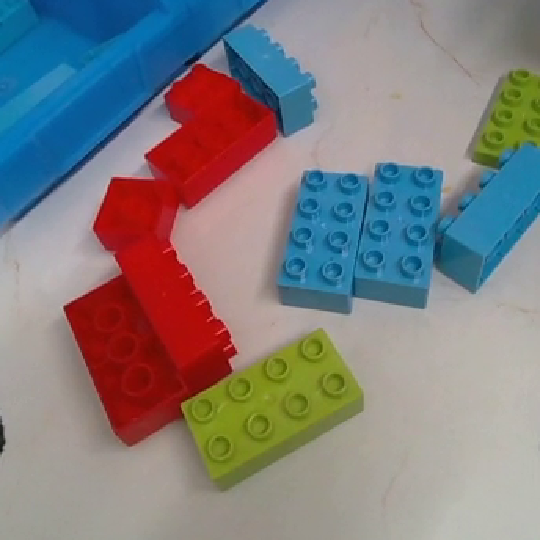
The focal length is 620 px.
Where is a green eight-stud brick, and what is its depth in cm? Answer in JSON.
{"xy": [273, 404], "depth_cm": 23.2}
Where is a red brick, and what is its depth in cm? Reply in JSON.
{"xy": [149, 333], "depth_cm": 25.6}
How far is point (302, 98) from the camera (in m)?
0.326
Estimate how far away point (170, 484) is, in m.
0.237
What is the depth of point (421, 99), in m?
0.344
